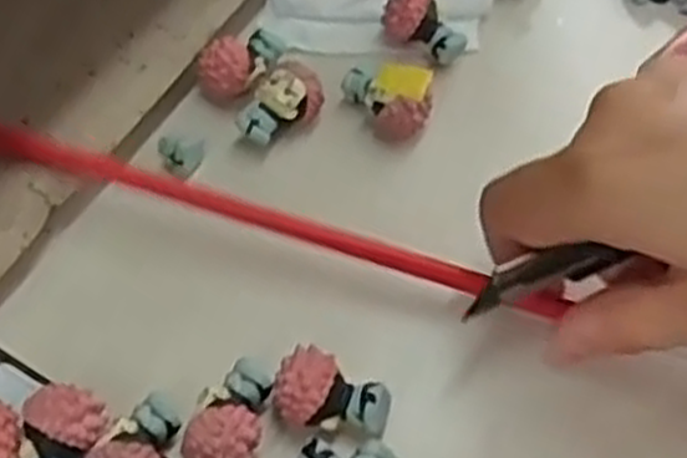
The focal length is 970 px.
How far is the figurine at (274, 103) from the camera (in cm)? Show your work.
Endpoints: (307, 67), (255, 145)
True size ≈ 2.9 cm
Apparent size = √((307 - 255)² + (145 - 67)²) = 94 px
Depth = focal length × true size / apparent size = 970 × 2.9 / 94 = 29.9 cm
